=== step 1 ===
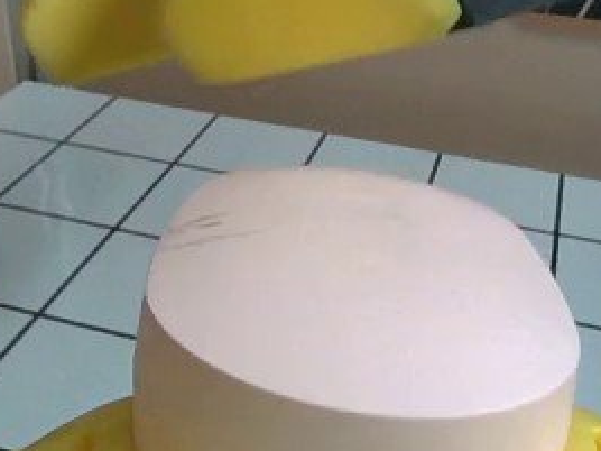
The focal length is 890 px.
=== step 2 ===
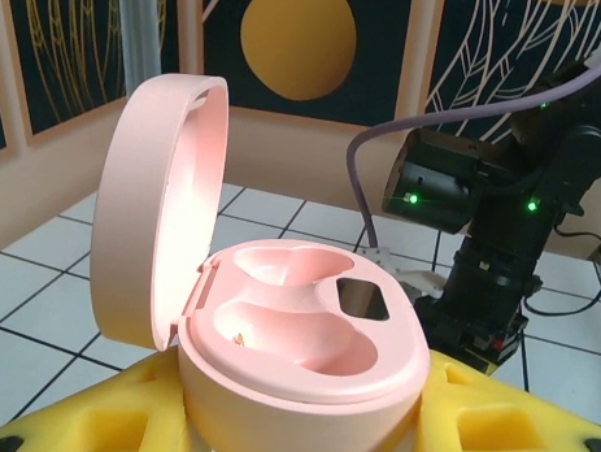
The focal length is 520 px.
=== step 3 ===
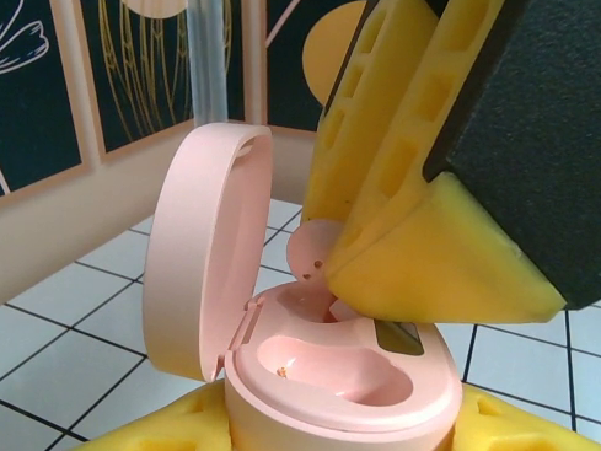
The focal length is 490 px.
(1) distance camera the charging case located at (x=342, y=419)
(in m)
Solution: around 0.069m
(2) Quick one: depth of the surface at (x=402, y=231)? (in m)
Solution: around 0.073m
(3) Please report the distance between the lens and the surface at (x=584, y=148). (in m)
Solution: around 0.064m
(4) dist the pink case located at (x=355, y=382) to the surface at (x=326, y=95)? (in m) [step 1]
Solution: around 0.755m
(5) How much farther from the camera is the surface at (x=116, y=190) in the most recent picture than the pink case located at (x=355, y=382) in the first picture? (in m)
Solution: 0.650m
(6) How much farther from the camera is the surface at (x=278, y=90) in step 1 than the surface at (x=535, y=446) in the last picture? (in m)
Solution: 0.747m
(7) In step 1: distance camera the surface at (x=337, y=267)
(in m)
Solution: around 0.078m
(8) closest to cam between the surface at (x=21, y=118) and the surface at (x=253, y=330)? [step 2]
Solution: the surface at (x=253, y=330)
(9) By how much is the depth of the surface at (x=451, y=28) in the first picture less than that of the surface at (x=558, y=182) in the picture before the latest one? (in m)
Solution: 0.220m
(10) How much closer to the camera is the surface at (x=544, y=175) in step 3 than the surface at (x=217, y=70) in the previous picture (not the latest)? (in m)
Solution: 0.733m
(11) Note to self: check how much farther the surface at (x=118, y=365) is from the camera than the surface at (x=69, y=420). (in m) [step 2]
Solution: around 0.406m
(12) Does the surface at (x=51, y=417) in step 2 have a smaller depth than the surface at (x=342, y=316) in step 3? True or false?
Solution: true
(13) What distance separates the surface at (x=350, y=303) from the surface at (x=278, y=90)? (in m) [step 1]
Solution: around 0.757m
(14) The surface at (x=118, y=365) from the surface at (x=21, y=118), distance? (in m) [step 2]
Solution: around 0.349m
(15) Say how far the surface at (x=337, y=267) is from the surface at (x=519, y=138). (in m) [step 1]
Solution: around 0.731m
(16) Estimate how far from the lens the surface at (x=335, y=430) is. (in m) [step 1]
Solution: around 0.064m
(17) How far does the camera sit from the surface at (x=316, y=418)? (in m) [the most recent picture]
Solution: around 0.069m
